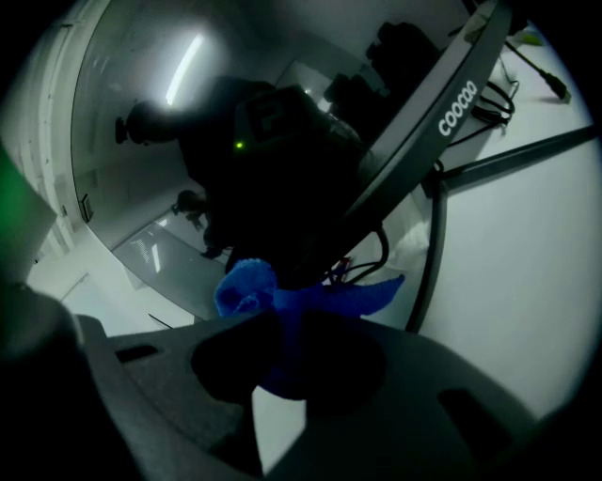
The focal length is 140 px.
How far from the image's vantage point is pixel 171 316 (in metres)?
1.003

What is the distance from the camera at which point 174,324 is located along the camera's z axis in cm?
97.3
